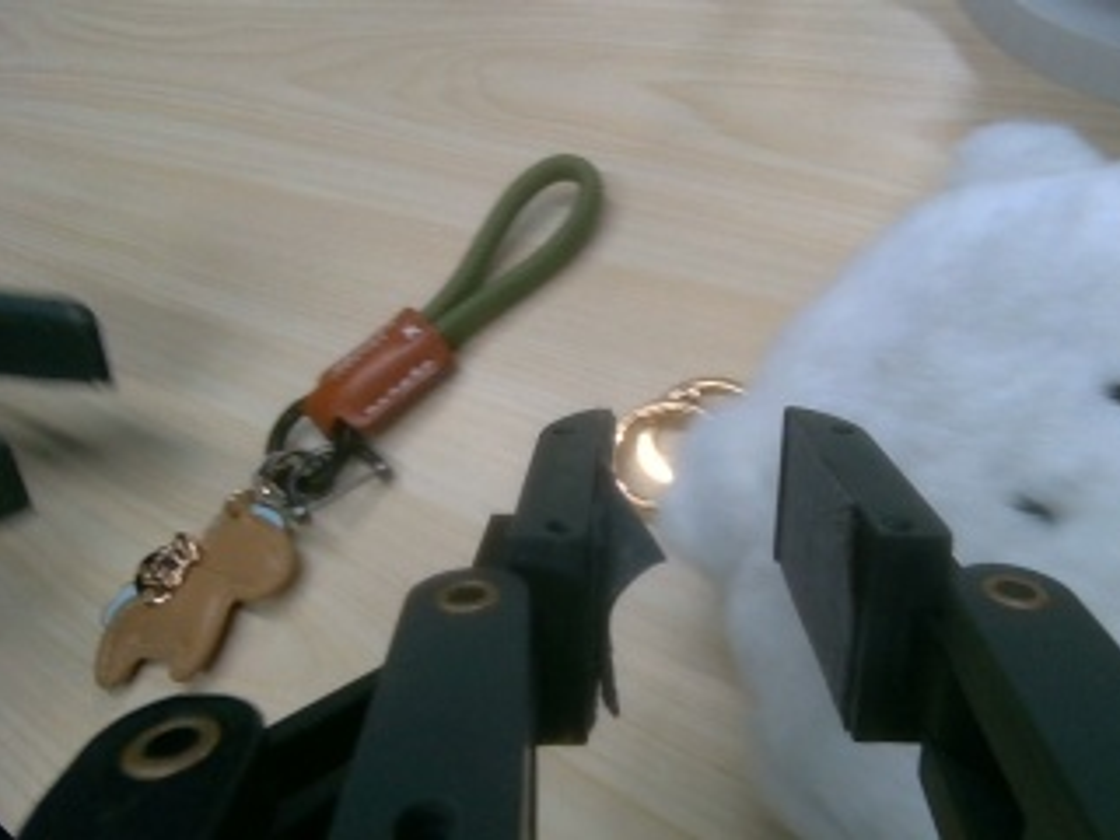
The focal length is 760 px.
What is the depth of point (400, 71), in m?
0.285
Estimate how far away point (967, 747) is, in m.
0.064
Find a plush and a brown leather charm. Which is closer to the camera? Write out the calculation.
Plush: pixel (1086, 341), depth ≈ 13.5 cm
Brown leather charm: pixel (201, 575), depth ≈ 18.6 cm
Depths: 13.5 < 18.6
Closer: plush
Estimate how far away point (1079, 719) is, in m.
0.052
